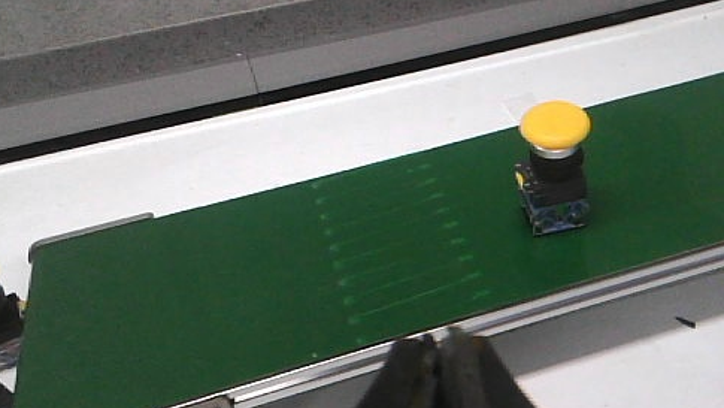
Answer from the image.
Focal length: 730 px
the yellow button @ (559, 123) distance from lens	403 mm
the yellow button @ (559, 123) real width	38 mm
